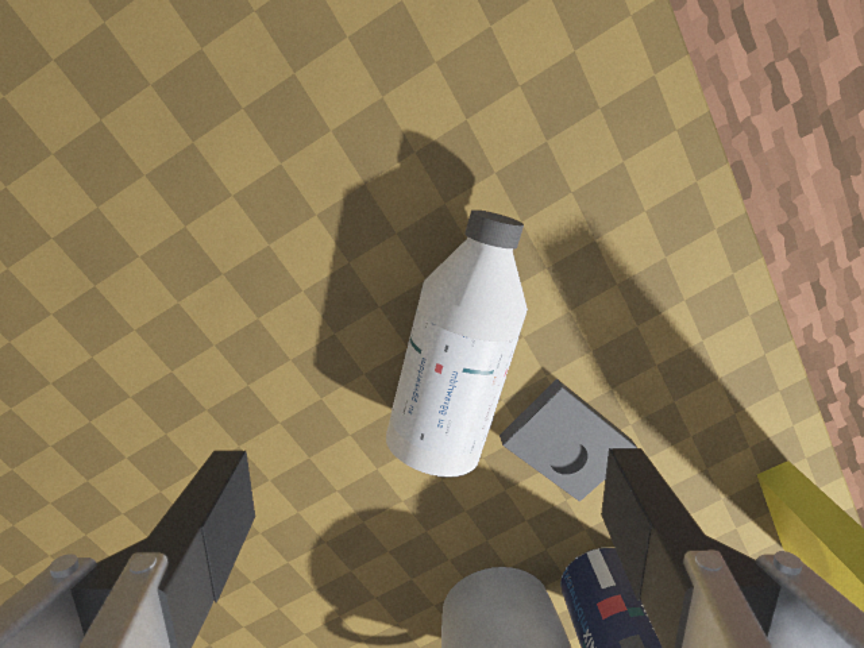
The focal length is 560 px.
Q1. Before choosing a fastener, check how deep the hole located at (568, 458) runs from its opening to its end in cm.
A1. 0.5 cm

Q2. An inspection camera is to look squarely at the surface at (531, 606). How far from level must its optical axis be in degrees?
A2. 4°

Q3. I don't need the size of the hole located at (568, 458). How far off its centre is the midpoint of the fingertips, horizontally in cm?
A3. 17.5 cm

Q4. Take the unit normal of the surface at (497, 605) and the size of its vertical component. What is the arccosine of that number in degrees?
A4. 86°

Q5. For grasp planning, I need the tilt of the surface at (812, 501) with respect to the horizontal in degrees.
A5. 90°

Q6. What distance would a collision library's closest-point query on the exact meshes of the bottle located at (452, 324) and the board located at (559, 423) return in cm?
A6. 2.4 cm

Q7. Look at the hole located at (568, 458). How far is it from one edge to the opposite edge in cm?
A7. 2.7 cm

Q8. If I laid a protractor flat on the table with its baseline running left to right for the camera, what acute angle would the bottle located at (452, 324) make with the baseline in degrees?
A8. 76°

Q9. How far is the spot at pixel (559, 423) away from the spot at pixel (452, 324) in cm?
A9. 12.9 cm

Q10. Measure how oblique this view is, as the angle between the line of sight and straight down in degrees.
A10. 22°

